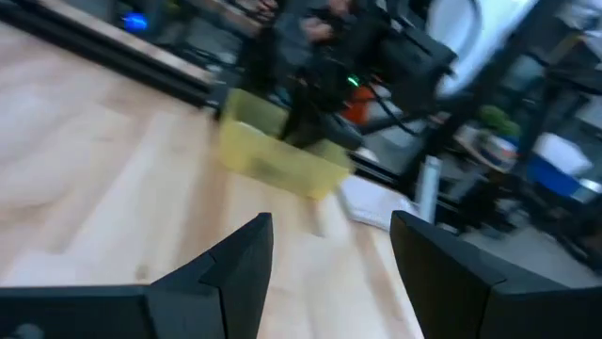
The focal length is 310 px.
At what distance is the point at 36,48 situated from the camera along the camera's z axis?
0.381 meters

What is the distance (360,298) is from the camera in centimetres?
32.7

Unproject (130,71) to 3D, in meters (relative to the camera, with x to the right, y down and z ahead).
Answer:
(-0.257, -0.150, 0.446)

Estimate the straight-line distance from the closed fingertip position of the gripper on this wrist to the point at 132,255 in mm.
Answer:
192

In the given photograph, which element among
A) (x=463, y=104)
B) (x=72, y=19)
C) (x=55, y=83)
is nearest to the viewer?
(x=55, y=83)

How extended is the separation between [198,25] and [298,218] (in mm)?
2533

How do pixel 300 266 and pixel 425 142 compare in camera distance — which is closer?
pixel 300 266

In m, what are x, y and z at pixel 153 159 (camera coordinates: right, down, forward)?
(-0.164, -0.014, 0.331)

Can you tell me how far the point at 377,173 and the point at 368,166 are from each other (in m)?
0.025

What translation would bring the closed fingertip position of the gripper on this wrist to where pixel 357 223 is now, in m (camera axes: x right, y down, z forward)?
(0.071, 0.058, 0.348)

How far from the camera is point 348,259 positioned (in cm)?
37.3

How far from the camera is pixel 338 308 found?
0.983 ft

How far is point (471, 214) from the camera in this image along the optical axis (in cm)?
72.4

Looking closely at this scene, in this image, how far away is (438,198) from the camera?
69.9 cm

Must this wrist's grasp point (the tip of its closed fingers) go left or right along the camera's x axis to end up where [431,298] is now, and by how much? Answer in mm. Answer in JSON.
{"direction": "right", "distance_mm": 23}

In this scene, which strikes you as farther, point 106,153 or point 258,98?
point 258,98

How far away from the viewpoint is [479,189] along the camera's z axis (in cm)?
71.6

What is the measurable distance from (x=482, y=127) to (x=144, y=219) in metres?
3.612

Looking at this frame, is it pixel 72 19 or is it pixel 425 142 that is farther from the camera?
pixel 425 142

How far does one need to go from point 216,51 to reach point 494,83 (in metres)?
2.449

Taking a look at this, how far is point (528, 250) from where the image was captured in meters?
3.267

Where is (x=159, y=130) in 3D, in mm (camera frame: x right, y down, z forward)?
(-182, -53, 381)

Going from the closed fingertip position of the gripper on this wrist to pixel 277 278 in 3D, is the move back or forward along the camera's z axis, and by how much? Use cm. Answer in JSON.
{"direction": "forward", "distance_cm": 18.1}

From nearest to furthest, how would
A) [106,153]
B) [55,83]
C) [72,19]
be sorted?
[106,153] → [55,83] → [72,19]

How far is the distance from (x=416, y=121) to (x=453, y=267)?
1.710 feet

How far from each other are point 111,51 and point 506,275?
0.547 metres

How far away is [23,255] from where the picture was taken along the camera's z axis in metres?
0.193
